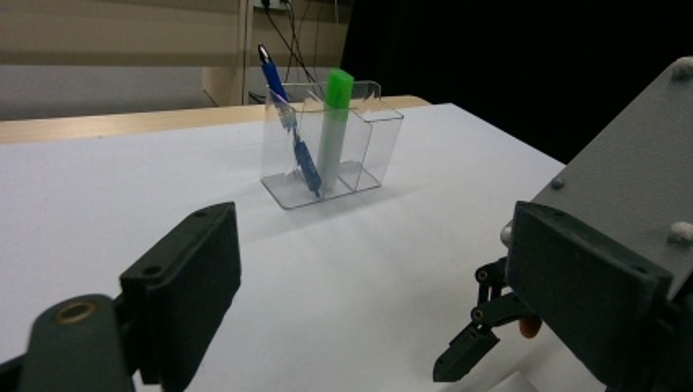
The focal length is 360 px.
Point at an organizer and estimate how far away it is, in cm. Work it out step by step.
Pixel: (360, 175)
Edge pixels: (264, 146), (395, 143)
Apparent span = sqrt((395 - 264)**2 + (146 - 143)**2) = 131 px
Physical span ~ 13.2 cm
Depth = focal length * physical span / apparent span = 360 * 13.2 / 131 = 36.3 cm
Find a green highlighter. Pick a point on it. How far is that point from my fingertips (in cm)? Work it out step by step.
Where the fingertips would meet: pixel (376, 219), depth ~ 11.4 cm
Green highlighter: pixel (340, 80), depth ~ 30.8 cm
Ahead = object depth - fingertip depth = 30.8 - 11.4 = 19.4 cm
Right of the fingertips ~ -1.5 cm
Down from the fingertips ~ -10.8 cm
Distance = sqrt(ahead**2 + right**2 + down**2) = sqrt(19.4**2 + (-1.5)**2 + (-10.8)**2) = 22.3 cm
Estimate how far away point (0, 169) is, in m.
0.309
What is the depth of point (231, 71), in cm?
171.1
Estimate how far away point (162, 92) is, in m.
2.111
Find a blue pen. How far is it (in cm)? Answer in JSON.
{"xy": [286, 118], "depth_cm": 29.9}
